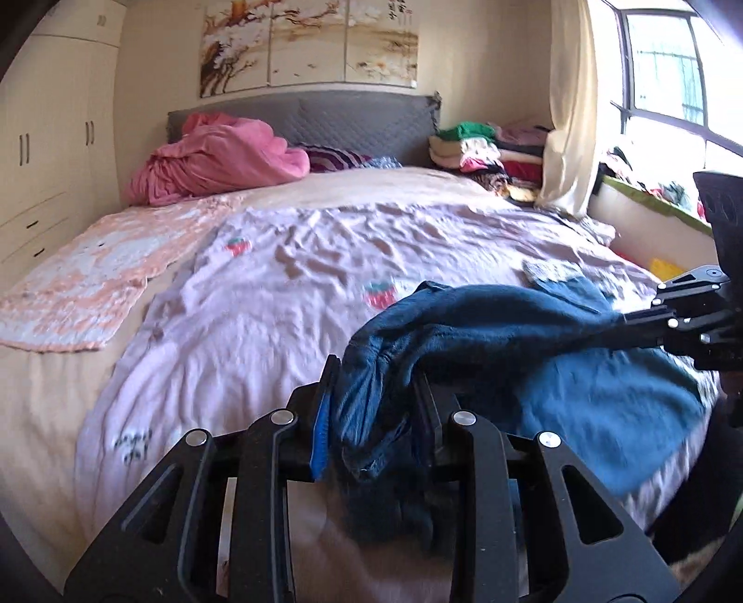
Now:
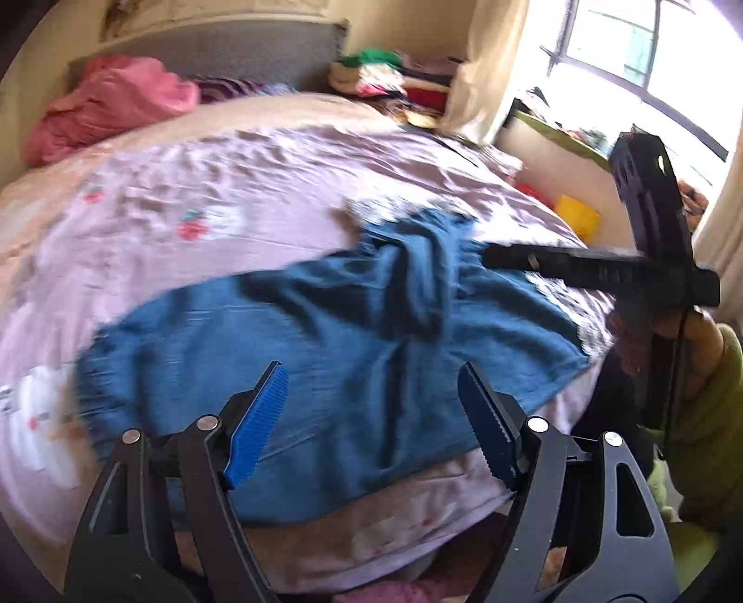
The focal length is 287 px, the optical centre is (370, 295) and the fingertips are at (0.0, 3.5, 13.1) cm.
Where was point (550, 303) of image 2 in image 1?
[678, 366]
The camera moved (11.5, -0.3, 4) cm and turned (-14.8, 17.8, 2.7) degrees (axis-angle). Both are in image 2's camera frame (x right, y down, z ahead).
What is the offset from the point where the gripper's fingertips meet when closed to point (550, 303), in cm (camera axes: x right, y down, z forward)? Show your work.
In image 1: (678, 366)
Lens distortion: too large to triangulate
Depth ≈ 27.1 cm
Right of the camera ≈ 19.7 cm
Down from the camera ≈ 0.9 cm
From the fingertips = (right, down, depth) - fingertips = (19.7, 0.9, 27.1) - (0.0, 3.5, 13.1) = (19.7, -2.6, 14.0) cm
Between the fingers? no
